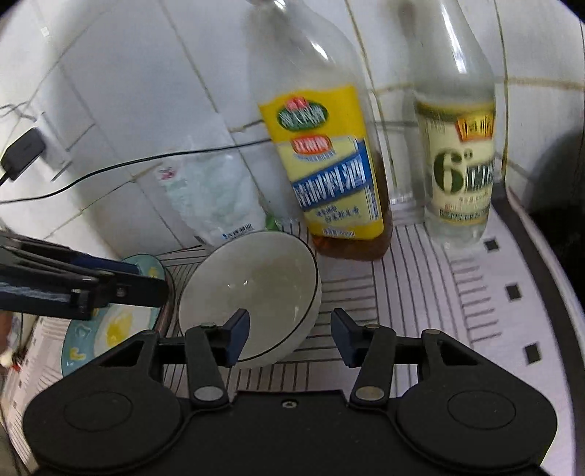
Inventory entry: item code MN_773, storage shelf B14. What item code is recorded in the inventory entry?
MN_773
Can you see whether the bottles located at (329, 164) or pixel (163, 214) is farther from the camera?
Pixel (163, 214).
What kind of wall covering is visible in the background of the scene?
The wall is covered with tiles that bear decorative patterns.
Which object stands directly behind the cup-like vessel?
A bottle with a large printed label stands directly behind the vessel.
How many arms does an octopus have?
An octopus has eight arms.
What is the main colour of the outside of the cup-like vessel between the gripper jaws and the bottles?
The outside of the vessel is mainly white.
